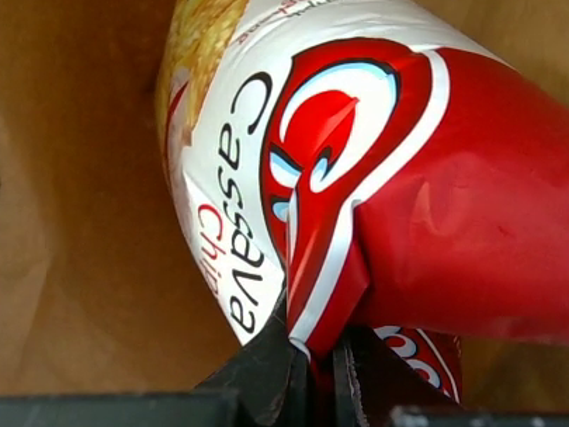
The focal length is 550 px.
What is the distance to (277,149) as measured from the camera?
4.72 inches

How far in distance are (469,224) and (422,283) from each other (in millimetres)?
13

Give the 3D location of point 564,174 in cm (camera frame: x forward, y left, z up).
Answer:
(9.4, -4.9, 0.7)

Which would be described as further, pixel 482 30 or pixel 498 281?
pixel 482 30

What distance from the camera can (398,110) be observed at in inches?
3.94

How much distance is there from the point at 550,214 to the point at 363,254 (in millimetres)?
33

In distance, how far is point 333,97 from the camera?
0.363 ft

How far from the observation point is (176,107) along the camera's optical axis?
0.549 ft

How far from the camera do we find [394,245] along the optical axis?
94mm

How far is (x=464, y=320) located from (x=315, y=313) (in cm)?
2.7

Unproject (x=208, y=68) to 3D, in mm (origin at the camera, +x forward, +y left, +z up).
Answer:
(153, 20, 39)

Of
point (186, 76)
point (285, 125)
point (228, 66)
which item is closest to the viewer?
point (285, 125)

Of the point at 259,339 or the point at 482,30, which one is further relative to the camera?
the point at 482,30

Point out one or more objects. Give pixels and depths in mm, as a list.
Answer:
- cassava chips (429, 212): 93 mm

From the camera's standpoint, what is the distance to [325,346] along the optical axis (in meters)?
0.10

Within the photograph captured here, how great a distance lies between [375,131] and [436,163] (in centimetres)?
1.3

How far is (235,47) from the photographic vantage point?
0.15m

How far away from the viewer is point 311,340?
0.10m
